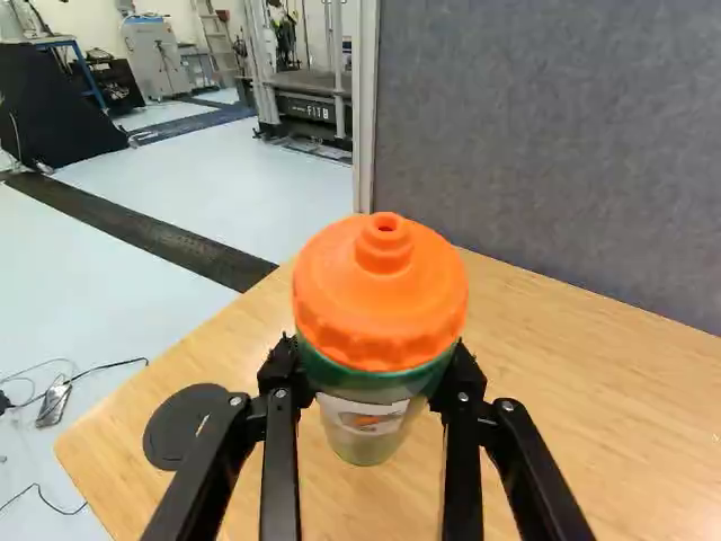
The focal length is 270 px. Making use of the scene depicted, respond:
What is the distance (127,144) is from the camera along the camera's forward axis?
3094 millimetres

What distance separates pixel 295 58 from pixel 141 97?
3.16 meters

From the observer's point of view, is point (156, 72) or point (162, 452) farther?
point (156, 72)

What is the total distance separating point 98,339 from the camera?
122.0 cm

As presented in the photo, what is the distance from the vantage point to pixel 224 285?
1487 mm

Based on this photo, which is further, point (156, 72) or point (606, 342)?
point (156, 72)

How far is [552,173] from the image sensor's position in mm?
425

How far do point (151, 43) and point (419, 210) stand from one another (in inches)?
248.84

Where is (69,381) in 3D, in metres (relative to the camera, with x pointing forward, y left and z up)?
(1.070, 1.243, -0.414)

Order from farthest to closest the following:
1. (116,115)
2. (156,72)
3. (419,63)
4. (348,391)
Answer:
(156,72) → (116,115) → (419,63) → (348,391)

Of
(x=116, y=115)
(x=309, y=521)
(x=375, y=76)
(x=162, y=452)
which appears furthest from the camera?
(x=116, y=115)

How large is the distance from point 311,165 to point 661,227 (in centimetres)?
281.9

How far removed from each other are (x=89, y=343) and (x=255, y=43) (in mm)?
2822

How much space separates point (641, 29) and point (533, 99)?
127mm

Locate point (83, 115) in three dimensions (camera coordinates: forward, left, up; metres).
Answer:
(2.659, 2.954, 1.718)

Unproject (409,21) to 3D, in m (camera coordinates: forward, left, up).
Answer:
(0.406, -0.062, 0.400)

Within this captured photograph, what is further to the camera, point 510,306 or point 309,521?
point 510,306

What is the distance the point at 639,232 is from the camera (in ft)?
1.34

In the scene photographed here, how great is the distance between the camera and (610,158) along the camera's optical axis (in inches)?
14.89

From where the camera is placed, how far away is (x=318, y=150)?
9.669 feet

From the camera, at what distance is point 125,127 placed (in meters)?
3.70

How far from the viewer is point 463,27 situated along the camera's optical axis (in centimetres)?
37.8

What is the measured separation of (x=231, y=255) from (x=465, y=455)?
184.0 cm
